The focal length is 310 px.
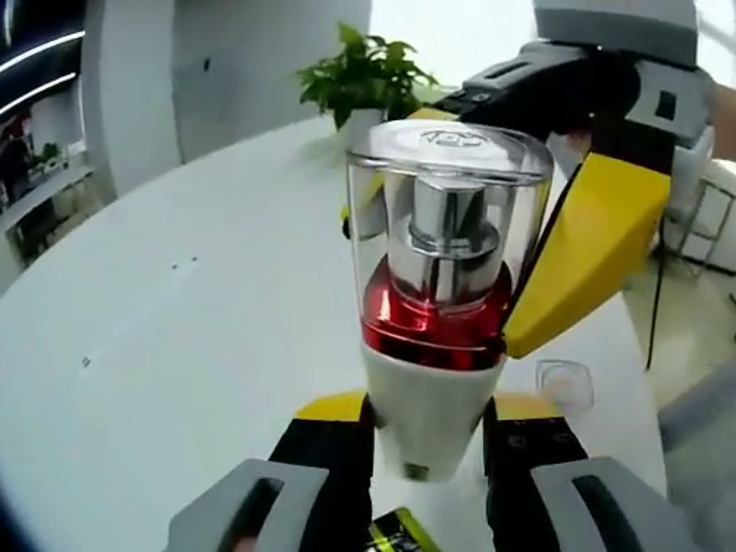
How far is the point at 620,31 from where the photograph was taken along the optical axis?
0.06m

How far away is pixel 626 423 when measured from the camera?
0.18 meters

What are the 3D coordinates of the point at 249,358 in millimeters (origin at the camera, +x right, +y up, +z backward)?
(-116, -79, -277)

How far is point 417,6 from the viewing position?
147.0 centimetres

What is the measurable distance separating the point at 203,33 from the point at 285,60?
1105mm

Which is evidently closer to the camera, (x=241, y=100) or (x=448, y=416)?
(x=448, y=416)

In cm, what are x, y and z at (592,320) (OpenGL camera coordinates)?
(25.6, -5.6, -28.9)

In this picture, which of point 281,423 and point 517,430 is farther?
point 281,423

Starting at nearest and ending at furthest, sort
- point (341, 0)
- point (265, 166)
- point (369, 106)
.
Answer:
point (369, 106), point (265, 166), point (341, 0)

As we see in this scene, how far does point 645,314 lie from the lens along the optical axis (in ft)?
4.01

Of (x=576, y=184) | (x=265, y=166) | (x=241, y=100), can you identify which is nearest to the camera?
(x=576, y=184)

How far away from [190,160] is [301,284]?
128.70 inches

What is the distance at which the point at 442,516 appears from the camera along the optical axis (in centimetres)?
15.9

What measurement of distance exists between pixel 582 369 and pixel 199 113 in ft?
10.97

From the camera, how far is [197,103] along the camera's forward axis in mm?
2365

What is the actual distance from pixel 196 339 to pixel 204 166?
74.0cm

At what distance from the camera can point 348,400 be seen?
0.10 metres

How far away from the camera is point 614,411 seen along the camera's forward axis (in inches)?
7.68

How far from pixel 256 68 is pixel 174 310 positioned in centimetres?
254.4

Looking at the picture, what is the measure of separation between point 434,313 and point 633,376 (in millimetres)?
307

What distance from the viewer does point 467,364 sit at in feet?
0.23

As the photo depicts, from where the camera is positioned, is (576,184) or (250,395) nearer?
(576,184)

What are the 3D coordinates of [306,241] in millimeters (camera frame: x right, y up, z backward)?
(-90, 49, -444)
